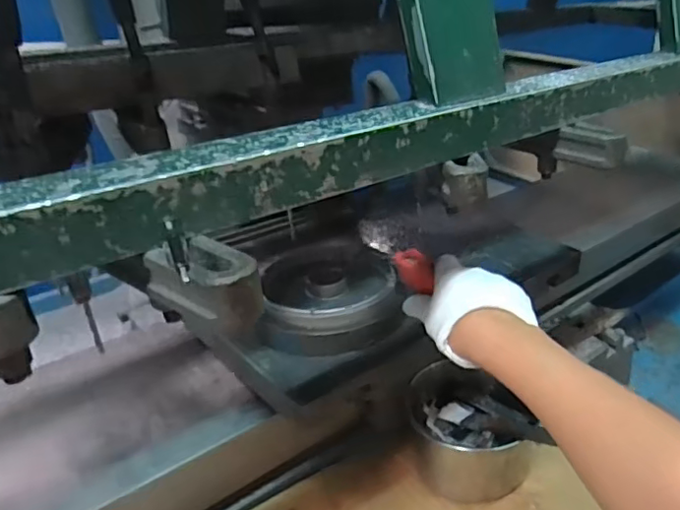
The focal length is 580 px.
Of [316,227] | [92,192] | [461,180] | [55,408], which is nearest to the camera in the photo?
[92,192]

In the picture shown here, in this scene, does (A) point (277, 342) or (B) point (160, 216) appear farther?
(A) point (277, 342)

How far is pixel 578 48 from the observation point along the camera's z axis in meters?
1.209

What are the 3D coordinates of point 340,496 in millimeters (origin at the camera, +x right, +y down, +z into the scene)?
(4, 260, 626)

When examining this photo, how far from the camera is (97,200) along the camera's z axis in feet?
0.919

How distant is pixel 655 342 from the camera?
100.9 cm

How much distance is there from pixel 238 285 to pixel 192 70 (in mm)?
416

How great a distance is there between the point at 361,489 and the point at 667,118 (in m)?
1.219

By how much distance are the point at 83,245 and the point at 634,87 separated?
46.2 cm

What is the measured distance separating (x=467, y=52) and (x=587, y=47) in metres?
0.965

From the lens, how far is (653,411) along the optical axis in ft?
1.100

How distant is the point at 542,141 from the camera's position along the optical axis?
47.6cm

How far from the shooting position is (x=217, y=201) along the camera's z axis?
1.018 feet

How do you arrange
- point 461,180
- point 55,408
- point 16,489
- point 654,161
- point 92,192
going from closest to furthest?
point 92,192, point 461,180, point 16,489, point 55,408, point 654,161

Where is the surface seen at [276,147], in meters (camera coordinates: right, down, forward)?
(-0.032, -0.058, 0.324)

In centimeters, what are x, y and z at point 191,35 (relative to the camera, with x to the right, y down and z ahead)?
(-17.4, -26.5, 74.7)

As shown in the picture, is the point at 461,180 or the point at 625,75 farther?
the point at 625,75

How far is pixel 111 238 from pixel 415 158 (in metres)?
0.187

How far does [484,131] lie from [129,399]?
0.468 meters

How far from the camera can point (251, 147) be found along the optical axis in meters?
0.326

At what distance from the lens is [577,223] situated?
104.1 cm

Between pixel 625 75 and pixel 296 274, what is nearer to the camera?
pixel 625 75

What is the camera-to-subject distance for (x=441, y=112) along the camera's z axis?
1.245 ft
